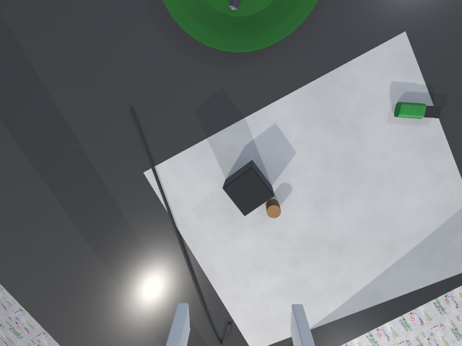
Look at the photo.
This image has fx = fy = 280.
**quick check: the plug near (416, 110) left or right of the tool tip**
Right.

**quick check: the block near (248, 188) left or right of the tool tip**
Right.

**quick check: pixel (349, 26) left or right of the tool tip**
Right.

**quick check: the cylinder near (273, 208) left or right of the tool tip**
Right.

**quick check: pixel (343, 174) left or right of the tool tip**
Right.

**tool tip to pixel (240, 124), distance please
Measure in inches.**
Approximately 9.7 inches.

